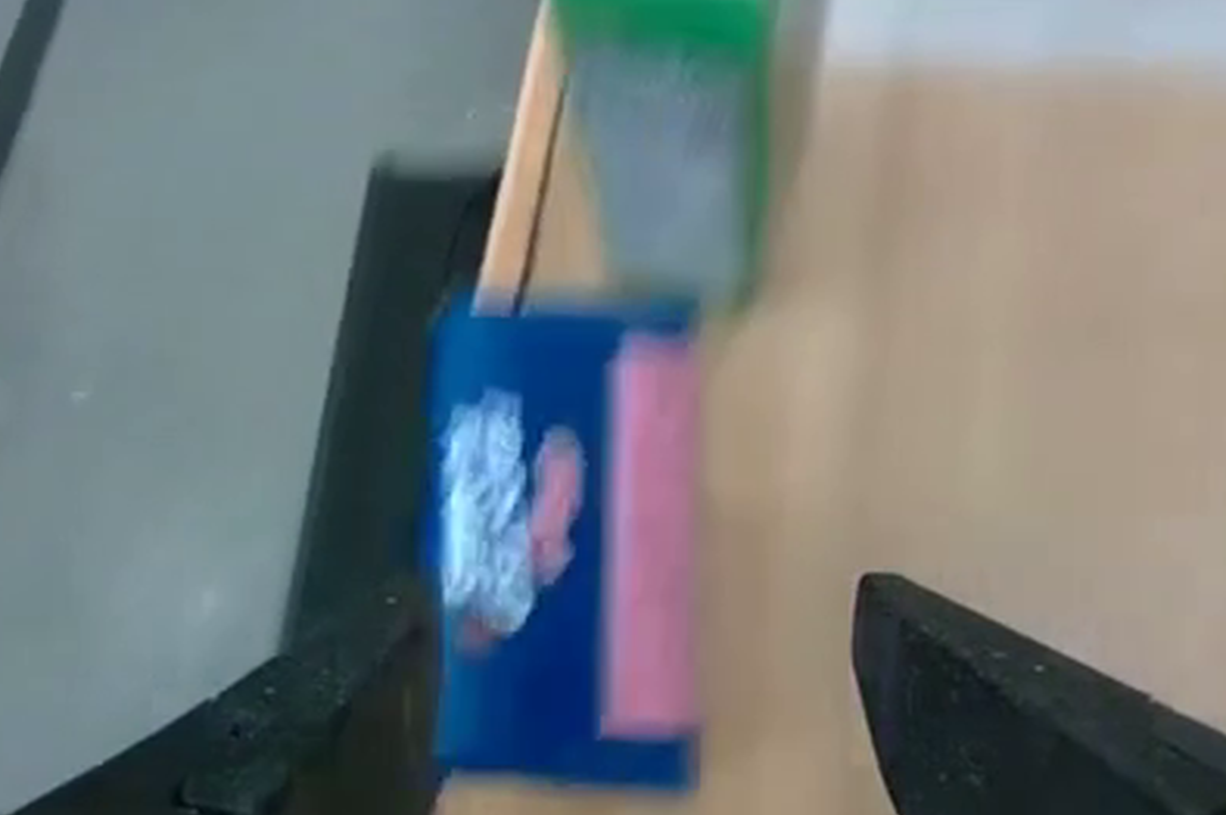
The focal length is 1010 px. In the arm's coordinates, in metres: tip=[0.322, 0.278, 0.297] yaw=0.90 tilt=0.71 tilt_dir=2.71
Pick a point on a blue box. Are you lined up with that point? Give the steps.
Blue box: pixel (558, 542)
Going straight down, the gripper lands at: (679, 652)
Gap right in the image ≈ -0.016 m
Gap up in the image ≈ 0.015 m
Image right, in the arm's axes = (cos(yaw), sin(yaw)) = (cos(0.90), sin(0.90)) = (0.622, 0.783)
Image up, in the arm's axes = (-sin(yaw), cos(yaw)) = (-0.783, 0.622)
Move = gap right × image right + gap up × image up = -0.016 × (0.622, 0.783) + 0.015 × (-0.783, 0.622) = (-0.022, -0.003) m
New position = tip + move = (0.322, 0.278) + (-0.022, -0.003) = (0.300, 0.275) m
Distance to move = √((-0.022)² + (-0.003)²) = 0.022 m
Lined up (within 0.02 m)? 0.022 ≥ 0.02, so no
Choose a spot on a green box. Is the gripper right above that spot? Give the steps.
Green box: pixel (683, 57)
Going straight down, the gripper lands at: (679, 652)
Gap right in the image ≈ 0.004 m
Gap up in the image ≈ 0.108 m
Image right, in the arm's axes = (cos(yaw), sin(yaw)) = (cos(0.90), sin(0.90)) = (0.622, 0.783)
Image up, in the arm's axes = (-sin(yaw), cos(yaw)) = (-0.783, 0.622)
Move = gap right × image right + gap up × image up = 0.004 × (0.622, 0.783) + 0.108 × (-0.783, 0.622) = (-0.082, 0.070) m
New position = tip + move = (0.322, 0.278) + (-0.082, 0.070) = (0.240, 0.348) m
Distance to move = √((-0.082)² + 0.070²) = 0.108 m
Lined up (within 0.02 m)? 0.108 ≥ 0.02, so no
